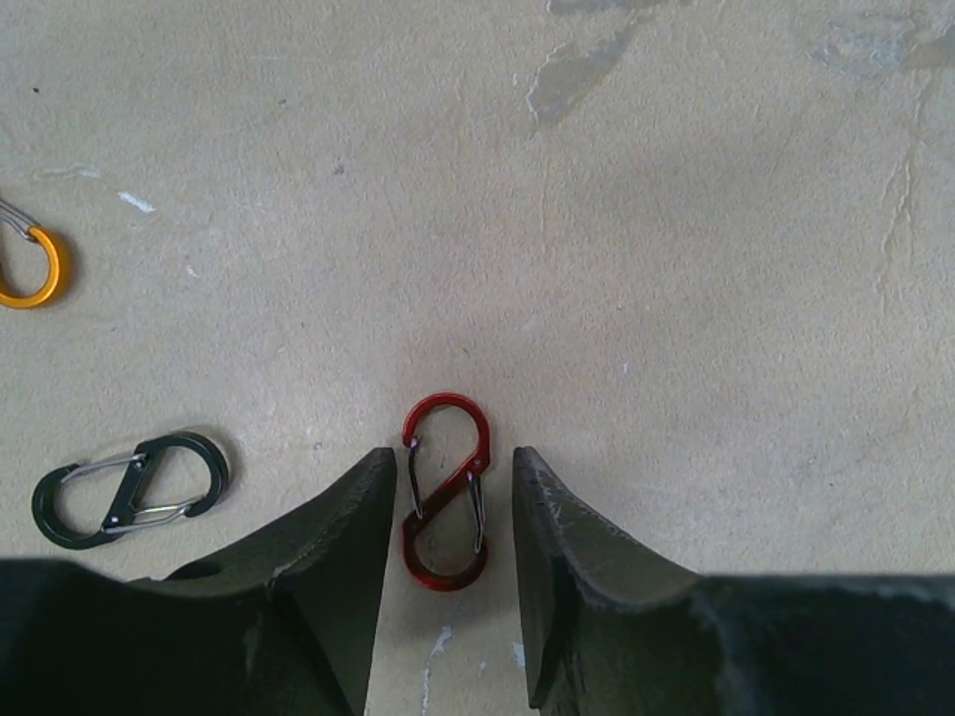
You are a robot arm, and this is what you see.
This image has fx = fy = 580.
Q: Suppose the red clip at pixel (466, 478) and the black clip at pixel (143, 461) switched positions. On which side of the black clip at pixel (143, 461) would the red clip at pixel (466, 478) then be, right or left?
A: Left.
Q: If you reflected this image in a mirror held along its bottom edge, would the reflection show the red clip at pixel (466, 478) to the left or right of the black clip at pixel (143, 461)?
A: Right.
